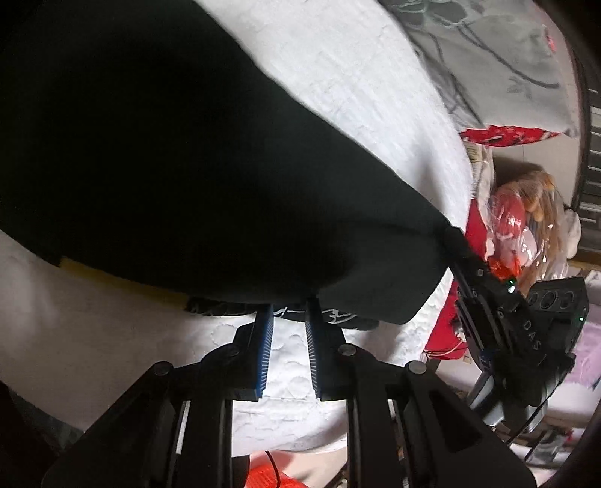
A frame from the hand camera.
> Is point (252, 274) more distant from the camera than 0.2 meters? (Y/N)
N.
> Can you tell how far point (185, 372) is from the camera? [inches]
3 inches.
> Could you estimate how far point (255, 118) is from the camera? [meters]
0.10 meters.
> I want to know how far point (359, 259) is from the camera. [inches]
6 inches.
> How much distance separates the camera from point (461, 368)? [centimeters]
139 centimeters.
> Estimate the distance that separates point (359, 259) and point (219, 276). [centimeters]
9 centimeters.
